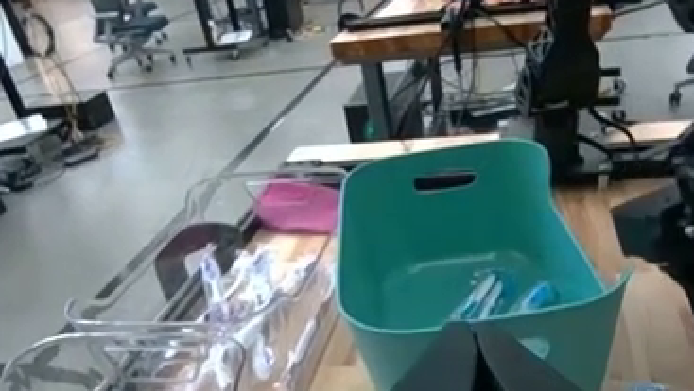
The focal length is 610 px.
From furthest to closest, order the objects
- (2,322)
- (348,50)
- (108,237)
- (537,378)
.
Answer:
(108,237) > (2,322) > (348,50) > (537,378)

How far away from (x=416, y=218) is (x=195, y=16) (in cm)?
604.5

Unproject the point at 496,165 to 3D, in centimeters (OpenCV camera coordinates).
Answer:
(14.5, -2.9, 58.6)

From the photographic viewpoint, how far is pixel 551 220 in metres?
0.533

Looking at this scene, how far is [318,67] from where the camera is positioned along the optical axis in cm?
500.1

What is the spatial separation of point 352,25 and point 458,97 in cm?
96.4

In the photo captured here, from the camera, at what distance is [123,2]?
5660 mm

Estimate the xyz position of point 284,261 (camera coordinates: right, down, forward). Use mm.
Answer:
(-67, 74, 684)

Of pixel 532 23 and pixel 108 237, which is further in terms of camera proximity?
pixel 108 237

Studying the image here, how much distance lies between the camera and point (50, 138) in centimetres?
420.5

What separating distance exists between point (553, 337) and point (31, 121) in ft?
14.762

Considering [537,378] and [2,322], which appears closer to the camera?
[537,378]

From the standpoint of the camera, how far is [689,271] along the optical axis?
392 mm

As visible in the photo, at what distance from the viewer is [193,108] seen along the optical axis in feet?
15.471

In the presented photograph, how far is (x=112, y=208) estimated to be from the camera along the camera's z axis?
333.2 centimetres

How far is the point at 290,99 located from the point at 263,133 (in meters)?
0.622

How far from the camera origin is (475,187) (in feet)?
1.951

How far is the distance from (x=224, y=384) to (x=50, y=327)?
2146mm

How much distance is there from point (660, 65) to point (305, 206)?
357.3 cm

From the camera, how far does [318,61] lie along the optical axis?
5116 mm

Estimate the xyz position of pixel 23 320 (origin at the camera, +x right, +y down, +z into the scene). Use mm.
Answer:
(-1233, 486, 2454)

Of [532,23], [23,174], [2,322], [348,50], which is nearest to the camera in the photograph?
[532,23]

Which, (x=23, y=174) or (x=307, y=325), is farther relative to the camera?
(x=23, y=174)
